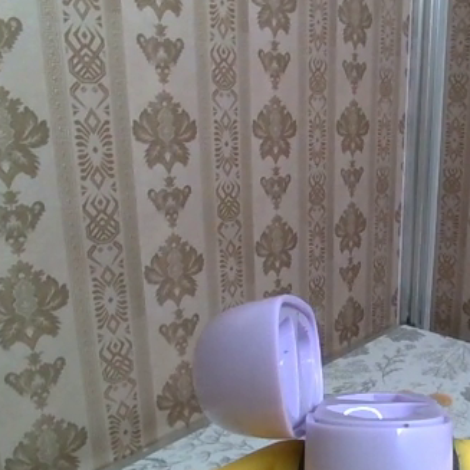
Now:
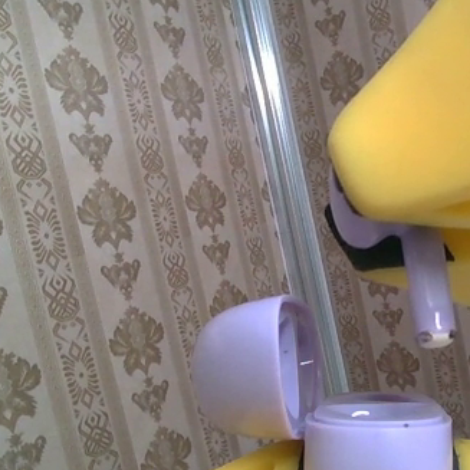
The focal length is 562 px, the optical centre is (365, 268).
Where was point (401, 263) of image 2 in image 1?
moved
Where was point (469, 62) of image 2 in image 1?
out of view
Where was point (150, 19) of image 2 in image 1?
out of view
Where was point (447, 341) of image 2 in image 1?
moved
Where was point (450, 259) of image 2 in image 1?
moved
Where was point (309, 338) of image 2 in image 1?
on the gripper
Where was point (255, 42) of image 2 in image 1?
out of view
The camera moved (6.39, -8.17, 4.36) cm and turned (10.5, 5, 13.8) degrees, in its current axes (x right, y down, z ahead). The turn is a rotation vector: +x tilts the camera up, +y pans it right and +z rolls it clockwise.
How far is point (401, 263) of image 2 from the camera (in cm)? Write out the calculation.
In image 1: it moved, so can't triangulate
Depth ≈ 8.8 cm
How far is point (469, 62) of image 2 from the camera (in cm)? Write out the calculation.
In image 1: out of view, so can't triangulate
Depth ≈ 6.9 cm
